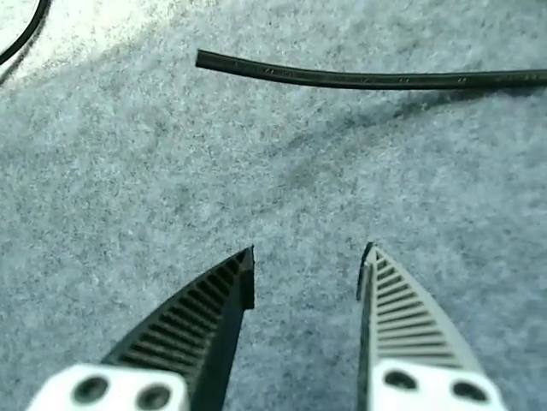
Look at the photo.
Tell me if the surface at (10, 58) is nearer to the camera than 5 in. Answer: Nope
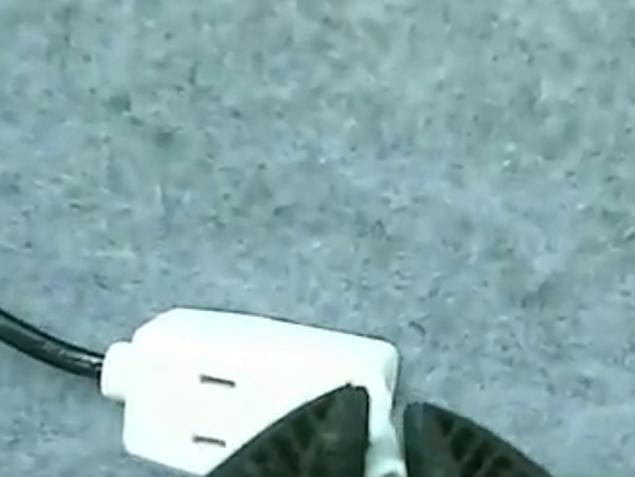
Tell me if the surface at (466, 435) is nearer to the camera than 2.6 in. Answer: Nope
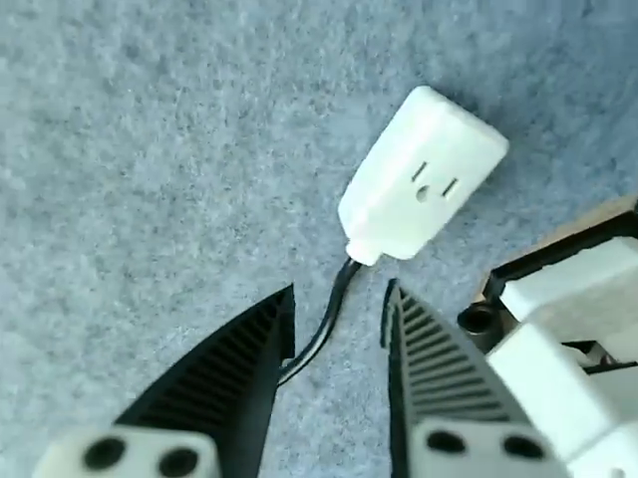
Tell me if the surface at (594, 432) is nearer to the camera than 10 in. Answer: Yep
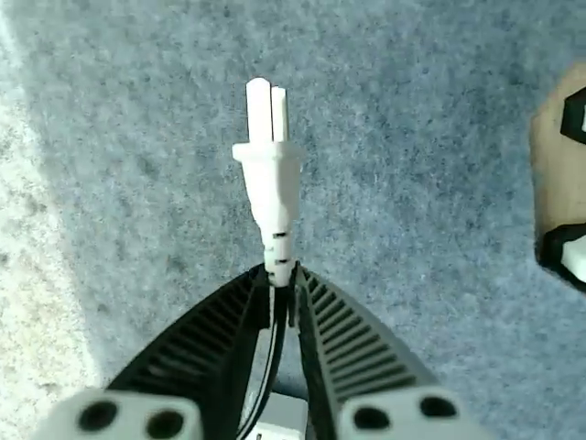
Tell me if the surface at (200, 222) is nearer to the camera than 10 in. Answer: Yep
